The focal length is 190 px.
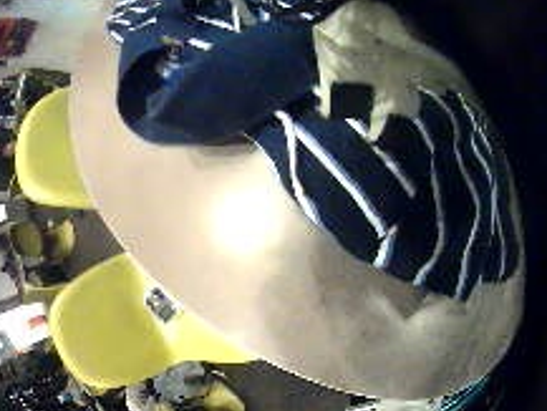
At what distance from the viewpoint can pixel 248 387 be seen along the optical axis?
2.900 ft

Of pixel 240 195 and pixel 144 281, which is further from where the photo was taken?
pixel 144 281

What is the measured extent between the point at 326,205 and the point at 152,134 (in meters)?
0.14

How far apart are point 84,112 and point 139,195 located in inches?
8.13

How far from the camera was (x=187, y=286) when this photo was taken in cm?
14.2

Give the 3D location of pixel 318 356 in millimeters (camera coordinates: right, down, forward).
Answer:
(43, 103, 115)

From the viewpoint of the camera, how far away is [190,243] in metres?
0.14

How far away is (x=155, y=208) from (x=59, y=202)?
347 mm

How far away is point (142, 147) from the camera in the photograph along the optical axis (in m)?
0.16

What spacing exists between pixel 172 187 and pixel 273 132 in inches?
3.64

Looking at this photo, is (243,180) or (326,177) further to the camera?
(243,180)

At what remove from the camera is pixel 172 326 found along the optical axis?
1.695ft

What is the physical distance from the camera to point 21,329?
107.3cm

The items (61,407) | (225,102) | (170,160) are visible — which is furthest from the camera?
(61,407)

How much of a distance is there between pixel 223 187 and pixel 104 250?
1.95 m

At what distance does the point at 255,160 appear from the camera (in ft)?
0.43

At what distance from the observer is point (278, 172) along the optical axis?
0.378 feet

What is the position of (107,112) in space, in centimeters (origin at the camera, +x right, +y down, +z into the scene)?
(-18.3, -13.8, 17.4)

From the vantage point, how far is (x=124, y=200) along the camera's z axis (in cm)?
16.3

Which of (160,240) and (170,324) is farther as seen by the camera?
(170,324)

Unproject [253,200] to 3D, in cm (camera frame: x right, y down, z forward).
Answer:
(-1.3, -0.4, 13.2)

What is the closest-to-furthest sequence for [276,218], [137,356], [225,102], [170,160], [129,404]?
[225,102]
[276,218]
[170,160]
[137,356]
[129,404]
